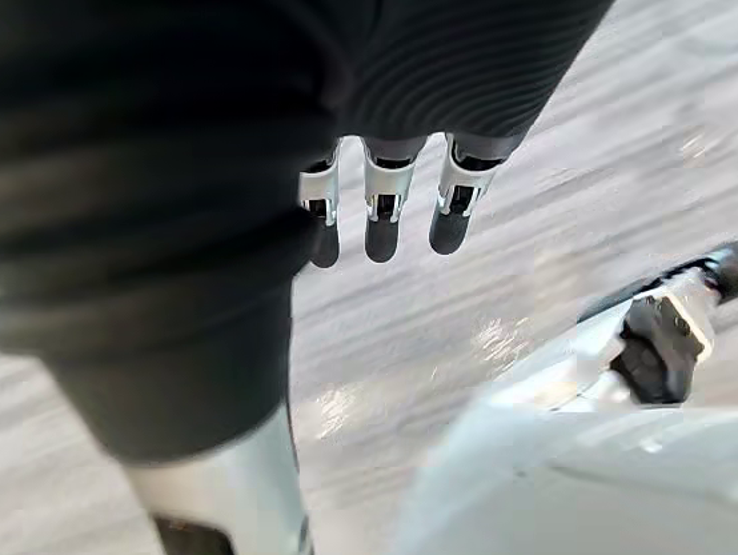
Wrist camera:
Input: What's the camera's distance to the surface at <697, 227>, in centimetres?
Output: approx. 51.3 centimeters
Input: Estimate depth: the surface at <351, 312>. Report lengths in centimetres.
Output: approx. 58.6 centimeters
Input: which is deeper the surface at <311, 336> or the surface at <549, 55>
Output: the surface at <311, 336>
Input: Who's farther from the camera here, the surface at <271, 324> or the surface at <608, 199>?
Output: the surface at <608, 199>
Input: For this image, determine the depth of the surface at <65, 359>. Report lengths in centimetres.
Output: approx. 5.1 centimeters
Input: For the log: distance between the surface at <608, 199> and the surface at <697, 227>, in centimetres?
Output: approx. 10.5 centimeters
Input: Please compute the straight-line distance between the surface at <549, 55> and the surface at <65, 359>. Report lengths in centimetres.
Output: approx. 8.9 centimeters
